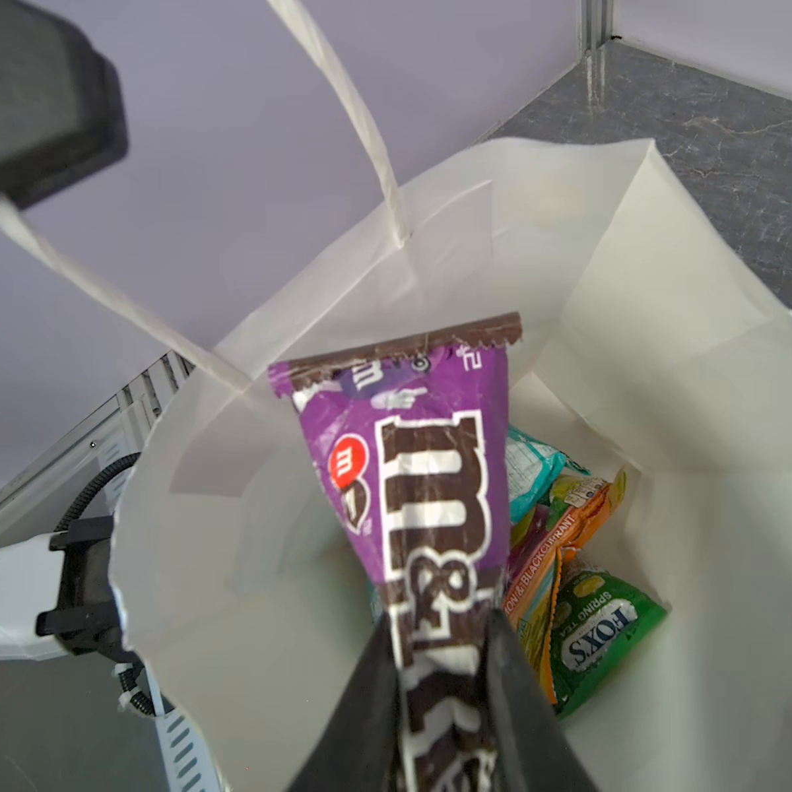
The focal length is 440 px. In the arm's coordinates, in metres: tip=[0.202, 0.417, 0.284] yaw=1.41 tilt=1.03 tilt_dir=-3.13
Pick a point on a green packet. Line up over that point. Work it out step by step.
Green packet: at (603, 614)
Spot straight below the gripper: (440, 638)
Gap right in the image ≈ 0.041 m
Gap up in the image ≈ 0.019 m
Image right, in the arm's axes = (cos(yaw), sin(yaw)) = (cos(1.41), sin(1.41)) = (0.160, 0.987)
Image up, in the arm's axes = (-sin(yaw), cos(yaw)) = (-0.987, 0.160)
Move = gap right · image right + gap up · image up = 0.041 · (0.160, 0.987) + 0.019 · (-0.987, 0.160) = (-0.012, 0.044) m
Goal = tip + move = (0.202, 0.417) + (-0.012, 0.044) = (0.190, 0.461) m
Distance to move = √((-0.012)² + 0.044²) = 0.046 m
Lined up before the move (within 0.02 m)? 0.046 ≥ 0.02, so no
